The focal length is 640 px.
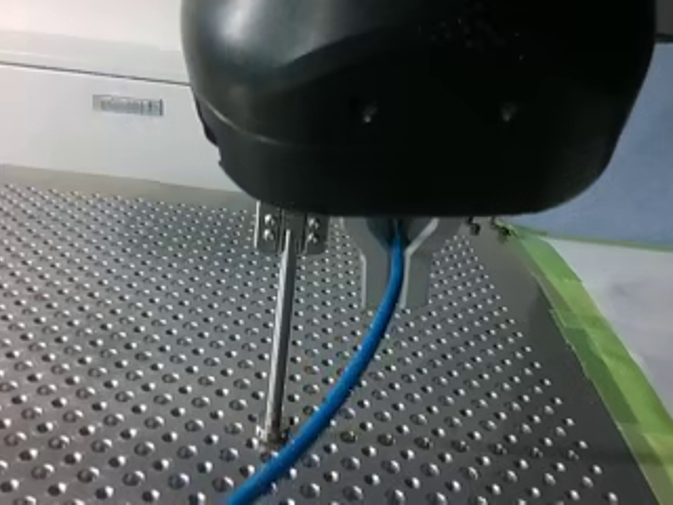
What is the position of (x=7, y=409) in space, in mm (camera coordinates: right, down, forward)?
(-165, 79, 321)

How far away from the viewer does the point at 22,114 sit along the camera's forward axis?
43.05 inches

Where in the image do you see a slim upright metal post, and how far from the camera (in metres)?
(278, 337), 0.305 metres

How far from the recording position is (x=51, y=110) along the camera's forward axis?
1.093 metres

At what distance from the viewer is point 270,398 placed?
12.49 inches

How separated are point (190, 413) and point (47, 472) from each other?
7.2cm

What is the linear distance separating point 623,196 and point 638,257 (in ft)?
0.800

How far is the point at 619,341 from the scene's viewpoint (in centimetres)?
47.3

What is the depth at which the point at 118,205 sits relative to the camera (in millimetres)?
603

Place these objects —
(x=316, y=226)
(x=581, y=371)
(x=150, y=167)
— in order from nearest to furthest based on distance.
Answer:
1. (x=316, y=226)
2. (x=581, y=371)
3. (x=150, y=167)

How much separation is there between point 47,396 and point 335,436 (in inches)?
5.97

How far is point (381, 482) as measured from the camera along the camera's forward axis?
303 millimetres

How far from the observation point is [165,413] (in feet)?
1.088

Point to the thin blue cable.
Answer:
(343, 379)

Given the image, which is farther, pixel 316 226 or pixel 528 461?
pixel 528 461

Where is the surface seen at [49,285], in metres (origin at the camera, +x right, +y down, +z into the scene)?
(-0.200, 0.023, 0.449)

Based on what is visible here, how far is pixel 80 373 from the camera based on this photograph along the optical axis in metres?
0.356

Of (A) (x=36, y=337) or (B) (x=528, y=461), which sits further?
(A) (x=36, y=337)

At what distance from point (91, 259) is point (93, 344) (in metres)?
0.118
